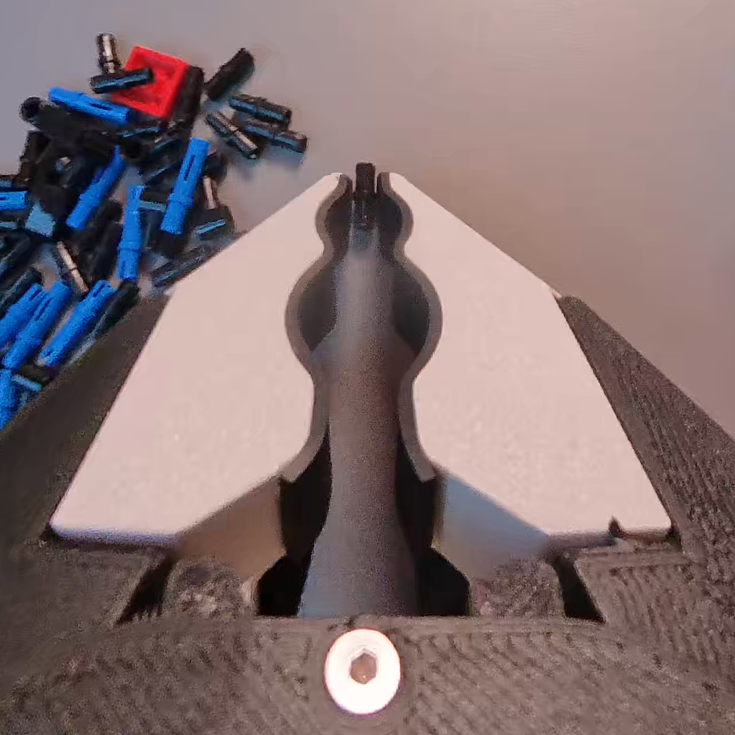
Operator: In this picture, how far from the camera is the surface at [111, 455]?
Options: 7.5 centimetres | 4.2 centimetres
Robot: 7.5 centimetres
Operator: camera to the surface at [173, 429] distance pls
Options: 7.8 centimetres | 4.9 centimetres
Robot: 7.8 centimetres
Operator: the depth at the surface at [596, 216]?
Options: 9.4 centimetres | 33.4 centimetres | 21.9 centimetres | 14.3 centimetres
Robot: 14.3 centimetres
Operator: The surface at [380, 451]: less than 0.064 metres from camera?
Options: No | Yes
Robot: No
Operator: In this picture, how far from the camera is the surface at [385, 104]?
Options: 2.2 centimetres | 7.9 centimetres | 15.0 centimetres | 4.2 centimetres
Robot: 15.0 centimetres
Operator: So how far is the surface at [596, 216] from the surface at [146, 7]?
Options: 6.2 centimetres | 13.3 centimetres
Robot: 13.3 centimetres
